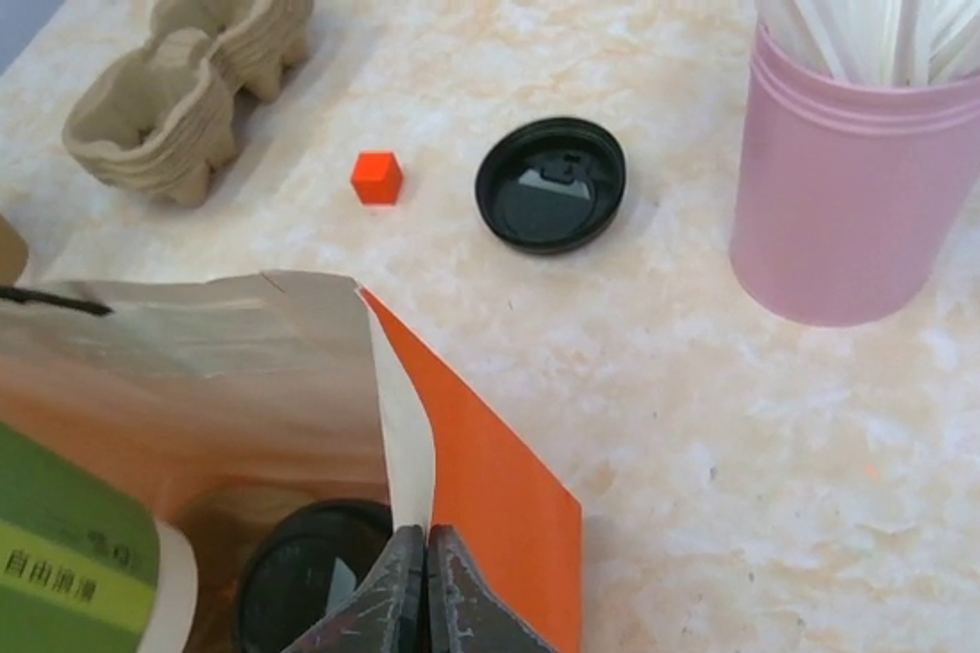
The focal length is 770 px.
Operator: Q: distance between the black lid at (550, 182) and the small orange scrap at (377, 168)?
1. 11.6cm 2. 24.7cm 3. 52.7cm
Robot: 1. 11.6cm
